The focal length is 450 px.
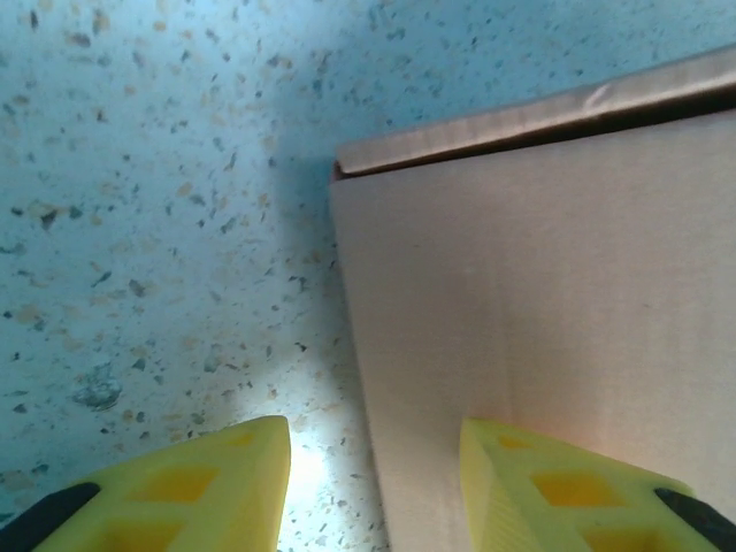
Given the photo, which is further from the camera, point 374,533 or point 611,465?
point 374,533

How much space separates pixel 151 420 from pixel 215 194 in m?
0.048

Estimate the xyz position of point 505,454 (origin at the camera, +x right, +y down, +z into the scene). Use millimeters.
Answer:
(22, 29, 72)

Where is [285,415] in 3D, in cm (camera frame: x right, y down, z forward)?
(-2.0, 3.4, 10.7)

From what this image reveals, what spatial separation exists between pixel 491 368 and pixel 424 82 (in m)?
0.084

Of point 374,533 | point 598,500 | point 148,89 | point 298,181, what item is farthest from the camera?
point 374,533

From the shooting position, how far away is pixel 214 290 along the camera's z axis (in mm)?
95

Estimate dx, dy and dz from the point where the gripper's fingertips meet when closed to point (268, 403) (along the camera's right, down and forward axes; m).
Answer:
(-0.025, -0.004, 0.011)

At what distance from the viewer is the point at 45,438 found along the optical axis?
0.079m

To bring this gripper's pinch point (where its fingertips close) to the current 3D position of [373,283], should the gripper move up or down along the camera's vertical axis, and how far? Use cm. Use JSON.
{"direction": "up", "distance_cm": 3.3}

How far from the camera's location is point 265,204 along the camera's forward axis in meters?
0.101

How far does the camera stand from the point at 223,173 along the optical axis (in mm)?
95

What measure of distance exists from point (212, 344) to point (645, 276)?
8.3 centimetres

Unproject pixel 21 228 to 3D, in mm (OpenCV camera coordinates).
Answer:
(-59, -8, 75)

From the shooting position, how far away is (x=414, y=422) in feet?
0.339

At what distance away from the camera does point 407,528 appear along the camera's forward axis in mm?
117

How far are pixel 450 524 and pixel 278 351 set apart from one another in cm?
5.9

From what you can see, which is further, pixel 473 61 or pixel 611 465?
pixel 473 61

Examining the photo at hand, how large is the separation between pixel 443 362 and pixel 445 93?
0.082 metres

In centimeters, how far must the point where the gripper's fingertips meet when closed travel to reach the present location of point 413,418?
1.4

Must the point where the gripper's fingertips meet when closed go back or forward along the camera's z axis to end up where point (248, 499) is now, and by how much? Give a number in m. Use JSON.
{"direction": "back", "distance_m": 0.027}

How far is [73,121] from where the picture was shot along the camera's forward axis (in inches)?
3.09

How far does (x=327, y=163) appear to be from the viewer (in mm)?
110

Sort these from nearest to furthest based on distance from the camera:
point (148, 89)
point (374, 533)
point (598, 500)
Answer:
point (598, 500)
point (148, 89)
point (374, 533)

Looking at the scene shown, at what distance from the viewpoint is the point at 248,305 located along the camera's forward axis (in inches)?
3.95

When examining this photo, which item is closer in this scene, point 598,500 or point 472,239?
point 598,500

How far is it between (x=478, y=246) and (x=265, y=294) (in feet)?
0.160
